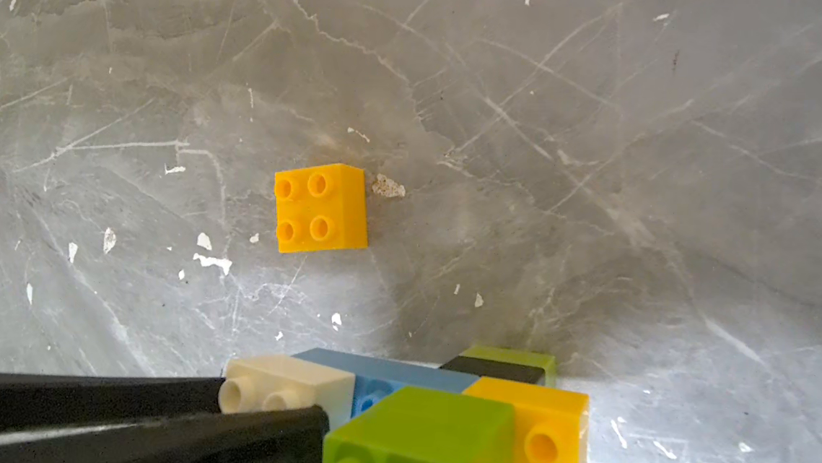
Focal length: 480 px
> How much is the width of the yellow brick @ (322,209)? Report lengths in meters. Answer in JSON.
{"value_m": 0.033}
> How far is the yellow brick @ (322,209) from where the picture was taken? Report lengths in meters. Answer in JSON.
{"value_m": 0.179}
